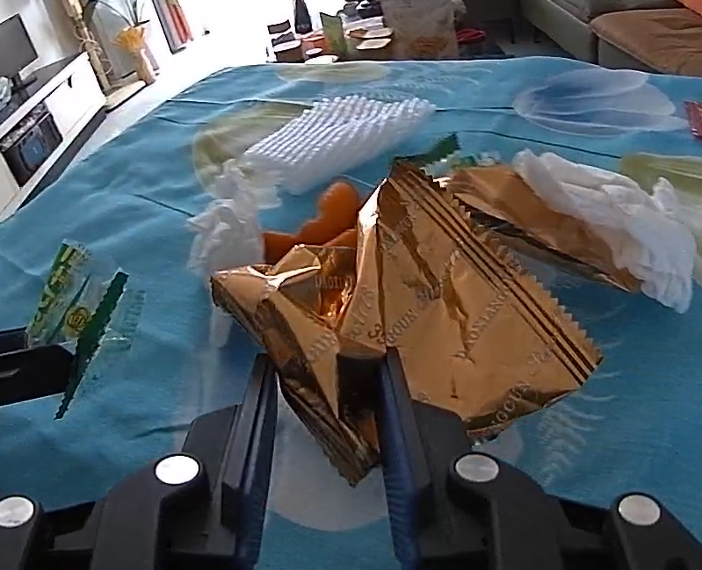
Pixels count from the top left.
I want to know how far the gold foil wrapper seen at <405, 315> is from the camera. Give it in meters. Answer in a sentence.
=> The z-distance from the camera to the gold foil wrapper seen at <405, 315> is 0.133 m.
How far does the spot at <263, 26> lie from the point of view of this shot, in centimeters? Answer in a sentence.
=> From the viewpoint of this photo, the spot at <263, 26> is 337.9 cm away.
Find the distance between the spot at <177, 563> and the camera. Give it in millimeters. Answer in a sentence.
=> The range from the camera to the spot at <177, 563> is 66 mm.
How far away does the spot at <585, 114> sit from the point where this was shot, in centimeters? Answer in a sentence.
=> The spot at <585, 114> lies at roughly 33.0 cm from the camera.
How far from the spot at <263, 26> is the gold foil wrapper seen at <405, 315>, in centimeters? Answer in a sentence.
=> The vector from the gold foil wrapper seen at <405, 315> to the spot at <263, 26> has a length of 374.8 cm.
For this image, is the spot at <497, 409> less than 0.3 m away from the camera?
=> Yes.
